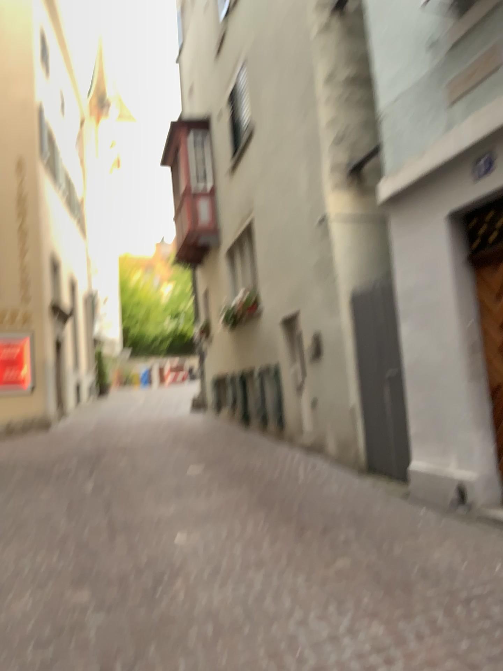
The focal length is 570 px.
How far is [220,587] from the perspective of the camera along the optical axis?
11.4 ft

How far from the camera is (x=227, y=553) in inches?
160

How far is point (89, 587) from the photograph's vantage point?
11.9 feet

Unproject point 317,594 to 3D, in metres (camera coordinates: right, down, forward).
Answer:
(0.37, 1.50, 3.25)

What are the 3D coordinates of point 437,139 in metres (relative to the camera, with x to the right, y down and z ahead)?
(1.49, -1.57, 4.55)

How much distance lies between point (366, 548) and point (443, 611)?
3.25 ft

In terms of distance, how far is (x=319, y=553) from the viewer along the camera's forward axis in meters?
3.89

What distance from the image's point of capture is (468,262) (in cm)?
455

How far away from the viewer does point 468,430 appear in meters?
4.45

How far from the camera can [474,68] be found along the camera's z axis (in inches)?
166

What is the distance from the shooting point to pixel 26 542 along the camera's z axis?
14.8ft

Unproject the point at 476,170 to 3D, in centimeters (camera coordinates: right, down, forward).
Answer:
(169, -123, 427)

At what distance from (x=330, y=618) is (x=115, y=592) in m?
1.40

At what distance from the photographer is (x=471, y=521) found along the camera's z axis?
429 centimetres
